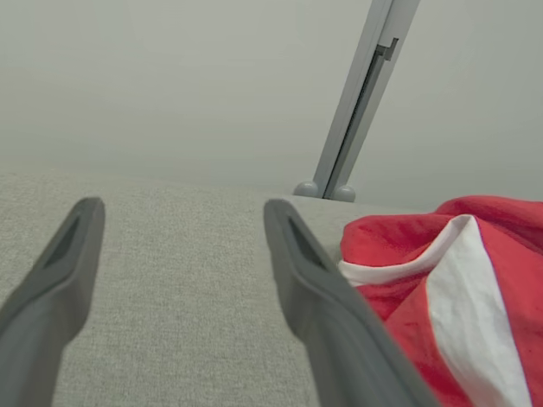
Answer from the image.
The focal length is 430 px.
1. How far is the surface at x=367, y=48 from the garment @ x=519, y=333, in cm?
53.2 cm
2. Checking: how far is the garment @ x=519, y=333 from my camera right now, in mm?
233 mm
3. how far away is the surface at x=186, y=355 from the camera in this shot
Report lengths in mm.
246 mm
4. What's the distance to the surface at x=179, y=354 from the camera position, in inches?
9.6 in
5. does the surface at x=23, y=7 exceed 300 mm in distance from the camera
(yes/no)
yes
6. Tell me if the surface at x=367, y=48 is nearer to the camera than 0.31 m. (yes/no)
no
